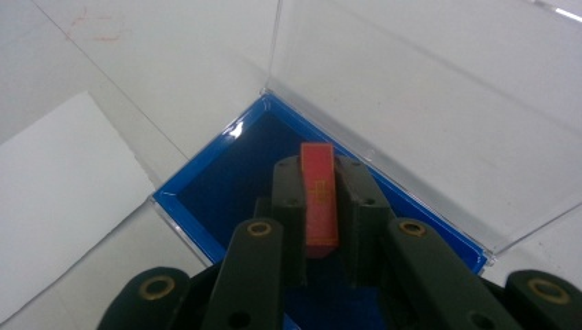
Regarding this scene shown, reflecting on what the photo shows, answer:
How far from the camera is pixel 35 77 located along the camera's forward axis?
0.210 m

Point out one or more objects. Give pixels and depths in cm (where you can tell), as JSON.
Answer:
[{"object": "clear lid", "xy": [412, 88]}, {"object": "blue tray", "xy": [218, 182], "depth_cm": 14.9}]

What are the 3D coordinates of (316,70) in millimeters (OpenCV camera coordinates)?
(17, -60, 192)

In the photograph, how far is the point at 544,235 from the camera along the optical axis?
141 mm

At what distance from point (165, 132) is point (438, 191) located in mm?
159

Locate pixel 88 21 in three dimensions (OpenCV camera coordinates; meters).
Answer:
(-0.157, -0.111, 0.230)

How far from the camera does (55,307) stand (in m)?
0.144

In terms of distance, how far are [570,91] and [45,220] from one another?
30.6 centimetres

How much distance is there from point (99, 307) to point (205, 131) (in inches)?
4.11

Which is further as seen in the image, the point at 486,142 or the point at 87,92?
the point at 87,92

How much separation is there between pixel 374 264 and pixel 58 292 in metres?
0.158

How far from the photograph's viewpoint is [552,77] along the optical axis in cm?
17.6

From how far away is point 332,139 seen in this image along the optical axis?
0.491 ft

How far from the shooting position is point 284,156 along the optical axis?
0.499 ft

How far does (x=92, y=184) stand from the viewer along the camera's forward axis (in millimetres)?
169

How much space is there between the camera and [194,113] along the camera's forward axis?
0.610 ft

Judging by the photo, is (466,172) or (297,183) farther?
(466,172)

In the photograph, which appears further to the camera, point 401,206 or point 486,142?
point 486,142
